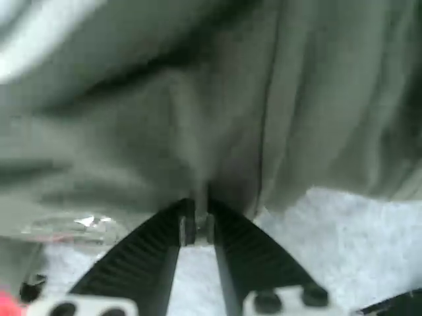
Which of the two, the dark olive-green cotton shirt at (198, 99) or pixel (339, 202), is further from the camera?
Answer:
pixel (339, 202)
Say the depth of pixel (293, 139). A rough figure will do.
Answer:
13 centimeters
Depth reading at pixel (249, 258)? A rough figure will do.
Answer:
9 centimeters
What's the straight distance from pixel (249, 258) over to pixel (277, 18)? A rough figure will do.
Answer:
7 centimeters
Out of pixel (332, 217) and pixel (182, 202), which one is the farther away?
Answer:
pixel (332, 217)
